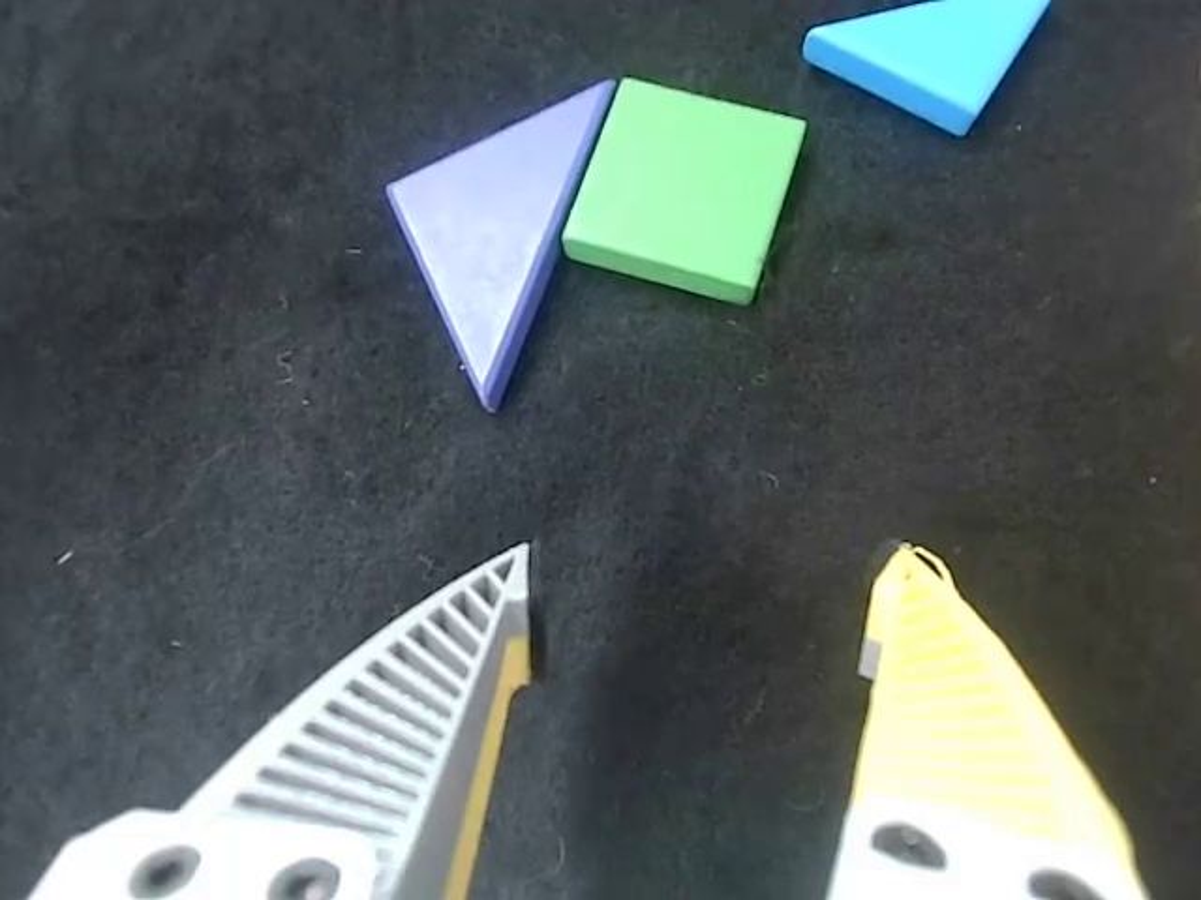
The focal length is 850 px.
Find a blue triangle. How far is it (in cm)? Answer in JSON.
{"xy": [939, 49], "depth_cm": 16.1}
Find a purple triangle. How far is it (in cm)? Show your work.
Position in the image: (481, 244)
Endpoints: (386, 190), (559, 249)
Apparent span = sqrt((559 - 386)^2 + (249 - 190)^2) = 183 px
True span ≈ 3.6 cm
Depth = focal length * true span / apparent span = 850 * 3.6 / 183 = 16.7 cm
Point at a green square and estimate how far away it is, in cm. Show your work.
Position in the image: (684, 188)
Endpoints: (588, 163), (780, 216)
Apparent span = sqrt((780 - 588)^2 + (216 - 163)^2) = 199 px
True span ≈ 3.7 cm
Depth = focal length * true span / apparent span = 850 * 3.7 / 199 = 15.8 cm
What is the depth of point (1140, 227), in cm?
15.8
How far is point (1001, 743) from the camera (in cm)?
8.8
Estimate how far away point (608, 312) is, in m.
0.164
